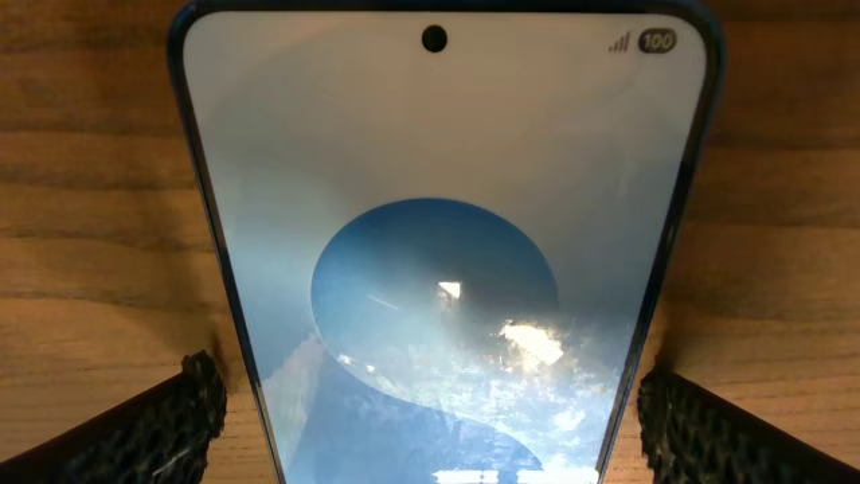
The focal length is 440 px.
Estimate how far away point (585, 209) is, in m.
0.076
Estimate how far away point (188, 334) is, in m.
0.094
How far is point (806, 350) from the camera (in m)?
0.087
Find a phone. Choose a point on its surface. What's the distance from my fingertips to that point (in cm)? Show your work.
Where the fingertips would meet: pixel (428, 397), depth ~ 9.5 cm
Phone: pixel (446, 145), depth ~ 7.2 cm
Ahead = object depth - fingertip depth = 7.2 - 9.5 = -2.3 cm
Right of the fingertips ~ 0.3 cm
Down from the fingertips ~ -5.0 cm
Straight-line distance = sqrt(ahead**2 + right**2 + down**2) = sqrt((-2.3)**2 + 0.3**2 + (-5.0)**2) = 5.5 cm
